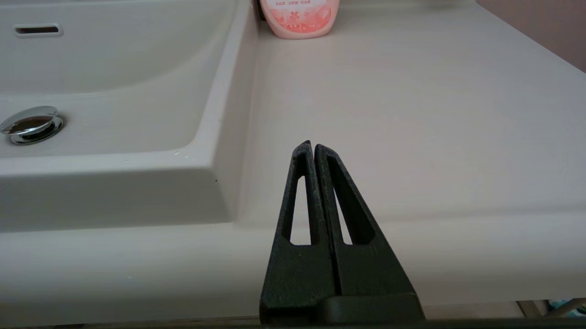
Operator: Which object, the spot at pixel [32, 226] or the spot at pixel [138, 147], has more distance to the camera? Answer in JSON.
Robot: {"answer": "spot at pixel [138, 147]"}
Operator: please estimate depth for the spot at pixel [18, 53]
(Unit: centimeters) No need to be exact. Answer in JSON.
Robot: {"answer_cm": 41}
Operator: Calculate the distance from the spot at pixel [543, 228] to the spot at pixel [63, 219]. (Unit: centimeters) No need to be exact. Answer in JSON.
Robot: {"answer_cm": 32}
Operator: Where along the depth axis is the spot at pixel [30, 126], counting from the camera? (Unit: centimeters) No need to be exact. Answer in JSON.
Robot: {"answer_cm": 37}
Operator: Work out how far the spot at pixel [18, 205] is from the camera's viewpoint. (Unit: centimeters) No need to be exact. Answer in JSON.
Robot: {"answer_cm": 18}
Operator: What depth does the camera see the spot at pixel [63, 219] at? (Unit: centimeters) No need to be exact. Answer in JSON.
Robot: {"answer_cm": 19}
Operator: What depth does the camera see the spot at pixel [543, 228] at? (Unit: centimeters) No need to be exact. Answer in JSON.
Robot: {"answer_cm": 19}
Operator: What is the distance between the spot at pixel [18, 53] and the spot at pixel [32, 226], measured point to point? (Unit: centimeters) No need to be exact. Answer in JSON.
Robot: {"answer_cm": 37}
